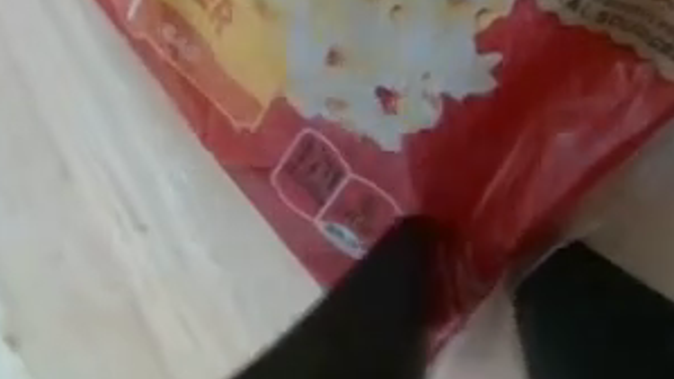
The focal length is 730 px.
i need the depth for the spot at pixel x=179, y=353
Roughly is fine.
0.15 m.
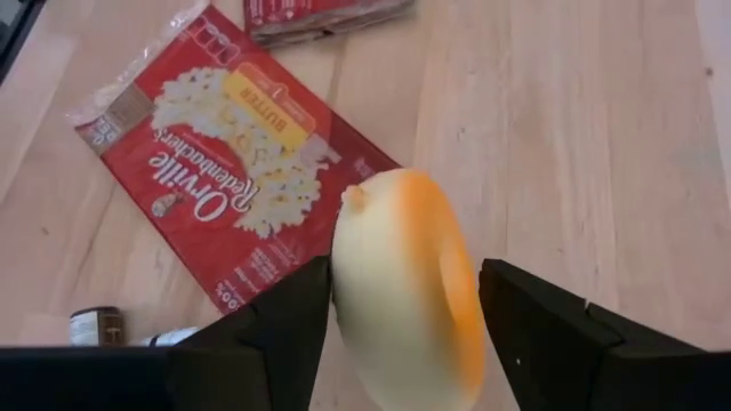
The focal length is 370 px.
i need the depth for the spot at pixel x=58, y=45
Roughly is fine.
0.25 m.
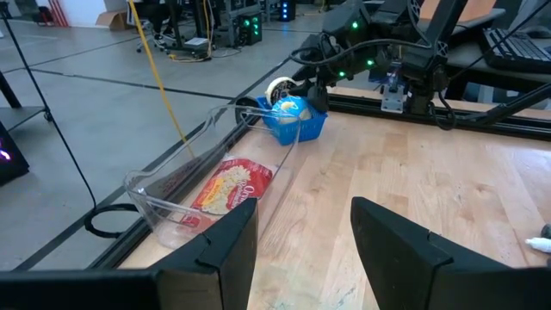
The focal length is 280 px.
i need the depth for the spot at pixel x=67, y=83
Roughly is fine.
3.32 m.
